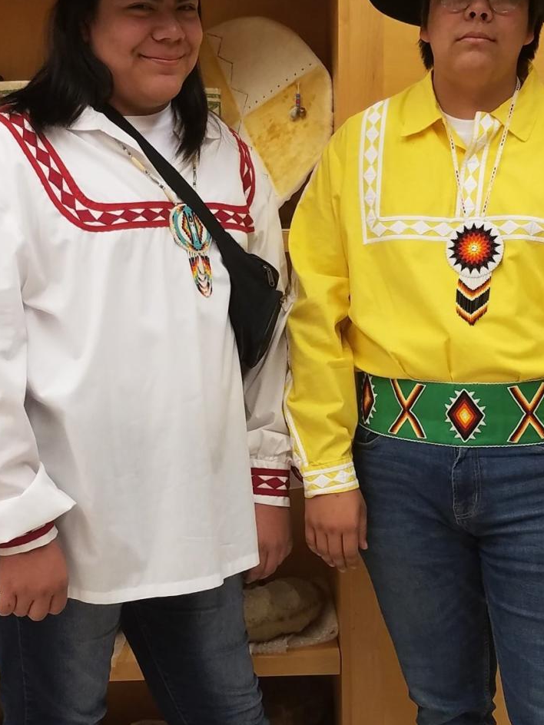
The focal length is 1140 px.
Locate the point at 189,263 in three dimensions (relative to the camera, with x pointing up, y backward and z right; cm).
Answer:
(14, -159, -11)

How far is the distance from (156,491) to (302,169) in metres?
0.78

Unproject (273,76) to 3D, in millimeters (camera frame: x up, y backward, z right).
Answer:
(526, -2133, 5)

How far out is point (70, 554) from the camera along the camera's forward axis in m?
1.55

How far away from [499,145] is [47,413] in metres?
0.72

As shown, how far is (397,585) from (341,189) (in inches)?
23.5

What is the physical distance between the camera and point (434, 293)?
158 centimetres

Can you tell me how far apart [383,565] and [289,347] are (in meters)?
0.36

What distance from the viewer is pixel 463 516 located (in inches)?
62.4

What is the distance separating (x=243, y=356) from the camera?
1.69 meters

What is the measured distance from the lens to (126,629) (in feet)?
5.83

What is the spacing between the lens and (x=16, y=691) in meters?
1.59

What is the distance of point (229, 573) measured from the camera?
1.63m

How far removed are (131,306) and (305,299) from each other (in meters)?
0.29

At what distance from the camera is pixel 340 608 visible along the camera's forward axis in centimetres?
209

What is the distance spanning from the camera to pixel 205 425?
1.58 metres

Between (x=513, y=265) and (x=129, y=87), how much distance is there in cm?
59

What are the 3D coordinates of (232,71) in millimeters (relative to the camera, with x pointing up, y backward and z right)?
(543, -2166, -72)
